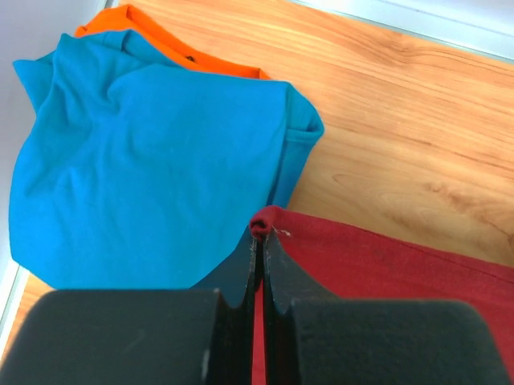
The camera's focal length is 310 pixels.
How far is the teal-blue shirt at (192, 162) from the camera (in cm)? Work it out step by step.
Physical size ≈ 22.4 cm
Edges: (18, 157), (303, 166)
Size in pixels = sqrt((303 - 18)^2 + (166 - 157)^2) = 285 px
Depth = focal length * physical size / size in pixels = 310 * 22.4 / 285 = 24.4 cm
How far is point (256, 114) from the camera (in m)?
0.229
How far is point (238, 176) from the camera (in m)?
0.233
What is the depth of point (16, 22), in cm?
26.7
